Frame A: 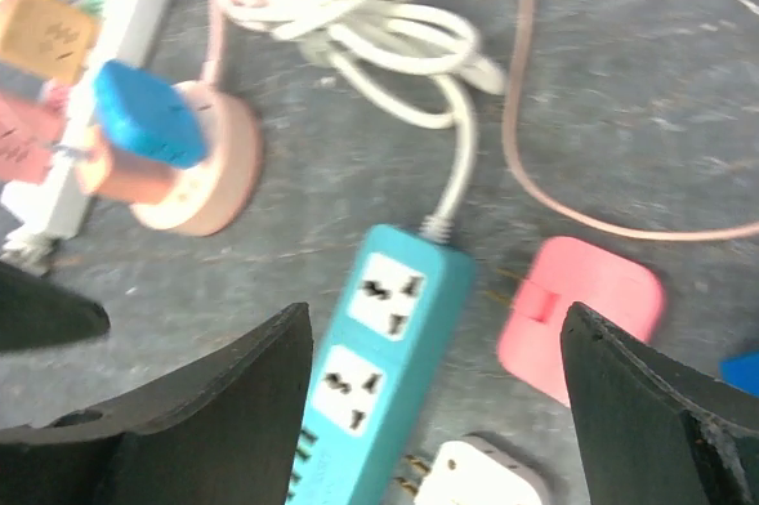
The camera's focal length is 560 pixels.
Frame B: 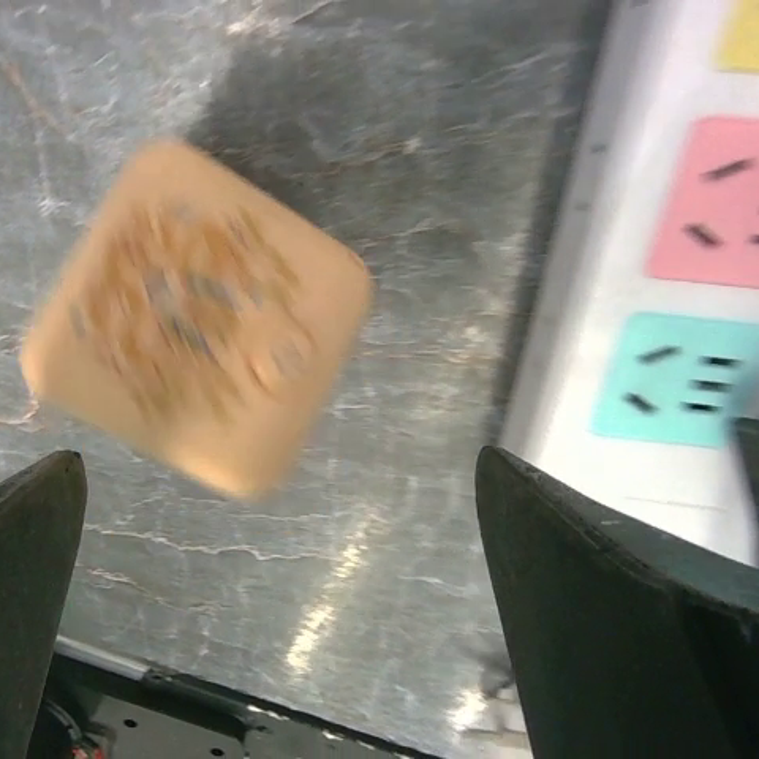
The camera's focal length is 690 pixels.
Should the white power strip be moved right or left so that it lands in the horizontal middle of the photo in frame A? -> Right
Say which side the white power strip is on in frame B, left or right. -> Right
